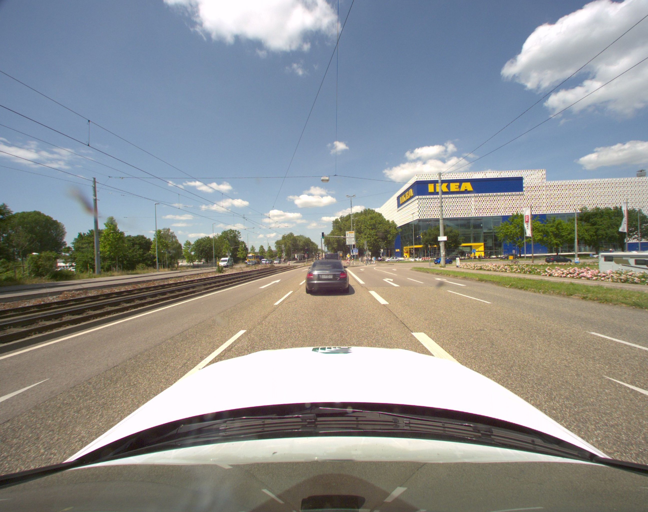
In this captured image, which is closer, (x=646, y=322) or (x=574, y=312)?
(x=646, y=322)

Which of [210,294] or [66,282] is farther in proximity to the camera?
[66,282]

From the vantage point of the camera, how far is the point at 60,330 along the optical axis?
5.96m

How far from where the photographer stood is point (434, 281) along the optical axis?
14.3m

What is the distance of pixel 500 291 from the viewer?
33.7 feet

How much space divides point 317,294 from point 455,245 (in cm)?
7531

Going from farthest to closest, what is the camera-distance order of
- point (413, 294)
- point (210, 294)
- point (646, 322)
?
1. point (210, 294)
2. point (413, 294)
3. point (646, 322)

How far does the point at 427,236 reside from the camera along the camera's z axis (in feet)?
251

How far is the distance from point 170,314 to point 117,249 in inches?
1472

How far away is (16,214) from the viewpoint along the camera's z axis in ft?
67.8

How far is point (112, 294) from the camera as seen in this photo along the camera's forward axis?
12668 millimetres

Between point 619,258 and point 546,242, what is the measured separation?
67.7 meters

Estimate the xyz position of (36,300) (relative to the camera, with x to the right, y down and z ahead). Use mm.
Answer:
(-12636, 1954, 10507)

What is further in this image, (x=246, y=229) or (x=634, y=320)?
(x=246, y=229)

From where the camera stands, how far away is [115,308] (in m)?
7.80

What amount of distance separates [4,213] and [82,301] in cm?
2066

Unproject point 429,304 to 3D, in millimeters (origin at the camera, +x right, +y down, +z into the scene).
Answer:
(3152, 1531, 7536)

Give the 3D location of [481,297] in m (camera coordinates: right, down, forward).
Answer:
(5.52, 1.52, 8.77)

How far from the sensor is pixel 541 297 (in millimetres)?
8671

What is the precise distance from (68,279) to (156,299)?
2567 cm

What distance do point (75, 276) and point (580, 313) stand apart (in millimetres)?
39905

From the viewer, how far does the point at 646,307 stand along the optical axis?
655cm

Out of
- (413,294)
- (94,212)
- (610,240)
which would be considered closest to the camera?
(413,294)
